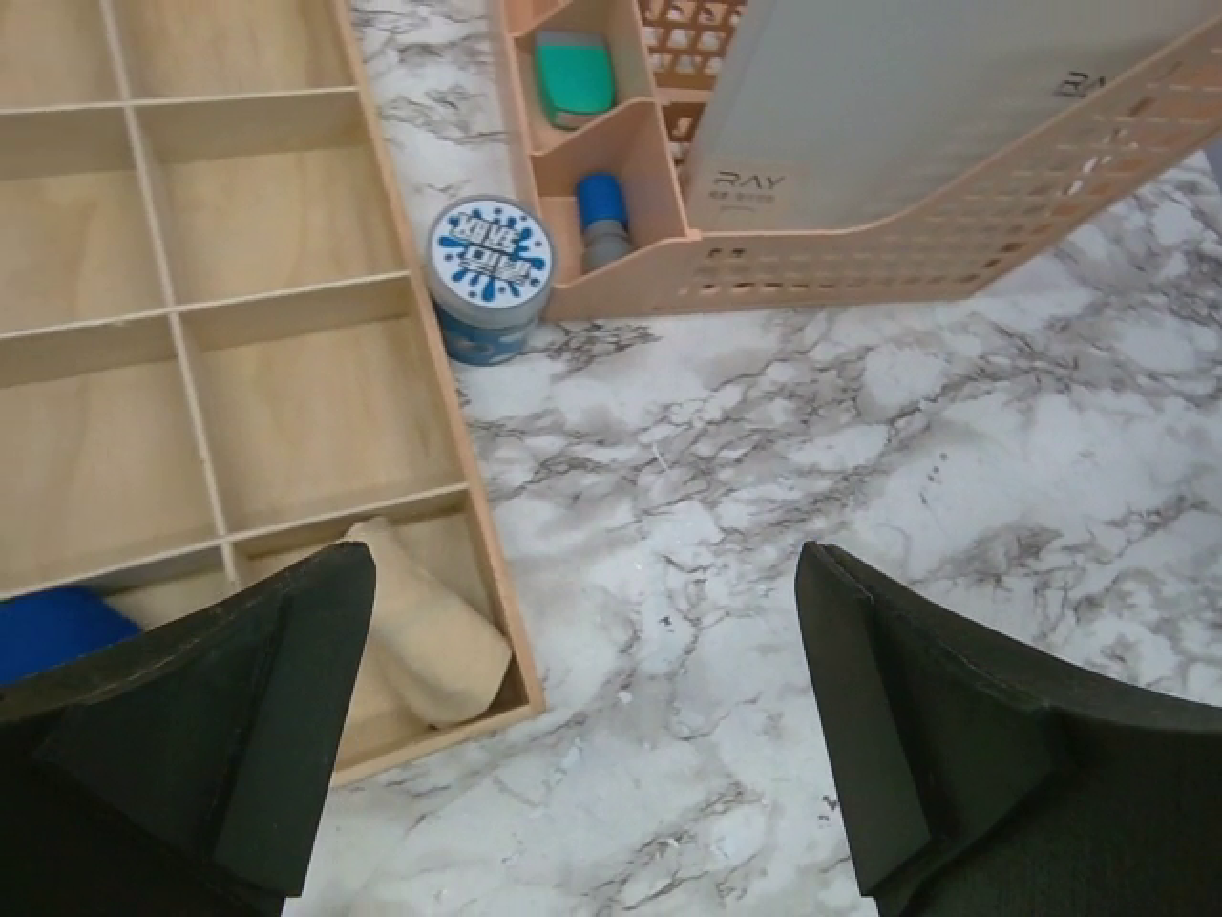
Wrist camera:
### what depth is the organizer at (226, 386) at
Tell me briefly.
Close to 379 millimeters.

### how wide the small blue-and-white tin at (489, 256) is? Tell me briefly.
Something like 61 millimeters.

### What is the real-world size of the small blue-and-white tin at (489, 256) at its longest? Tell me briefly.
Probably 88 millimeters.

### What's the camera depth reading for the small blue-and-white tin at (489, 256)? Tell me briefly.
I'd estimate 364 millimeters.

